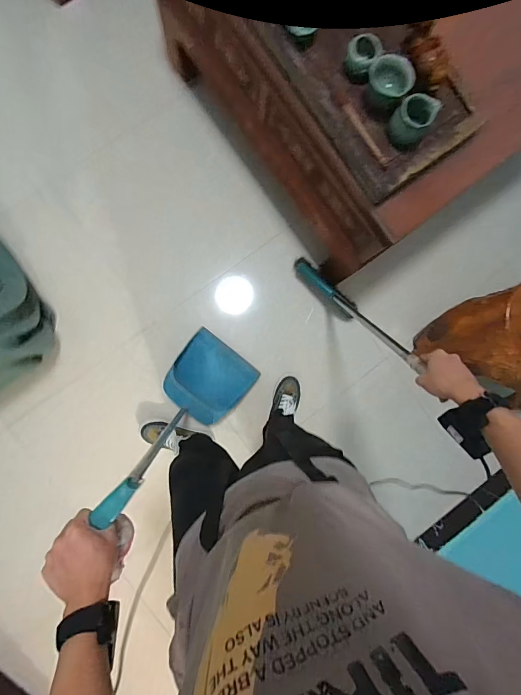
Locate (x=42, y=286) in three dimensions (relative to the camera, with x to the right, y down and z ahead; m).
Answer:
(-0.730, -0.204, 1.150)

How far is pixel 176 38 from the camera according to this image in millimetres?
1023

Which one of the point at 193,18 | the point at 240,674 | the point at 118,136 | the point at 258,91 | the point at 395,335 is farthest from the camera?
the point at 395,335

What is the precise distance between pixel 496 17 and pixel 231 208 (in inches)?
33.95

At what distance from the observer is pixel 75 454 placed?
1.18m

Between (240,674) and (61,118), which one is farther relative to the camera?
(61,118)

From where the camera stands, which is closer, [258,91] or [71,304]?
[258,91]

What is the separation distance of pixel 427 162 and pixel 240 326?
2.480 ft

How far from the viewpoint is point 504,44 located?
0.91 metres

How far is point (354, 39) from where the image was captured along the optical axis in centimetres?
64.5

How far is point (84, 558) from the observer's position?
0.42 m

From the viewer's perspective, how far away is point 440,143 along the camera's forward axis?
0.71 metres

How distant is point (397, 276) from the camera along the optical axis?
1.42 meters

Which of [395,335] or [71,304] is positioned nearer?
[71,304]

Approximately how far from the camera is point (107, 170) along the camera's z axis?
3.773ft

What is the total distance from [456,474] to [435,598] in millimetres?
980

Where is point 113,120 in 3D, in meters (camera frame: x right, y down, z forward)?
(-0.491, -0.757, 1.144)

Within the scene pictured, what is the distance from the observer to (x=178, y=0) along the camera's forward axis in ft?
3.04

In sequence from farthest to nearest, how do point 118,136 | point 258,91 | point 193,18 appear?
point 118,136
point 193,18
point 258,91

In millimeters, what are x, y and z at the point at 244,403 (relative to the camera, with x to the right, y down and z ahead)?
(-58, 201, 1234)

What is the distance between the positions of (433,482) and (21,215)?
5.295 ft

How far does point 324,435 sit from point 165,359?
626mm

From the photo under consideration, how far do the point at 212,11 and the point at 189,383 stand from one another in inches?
38.41
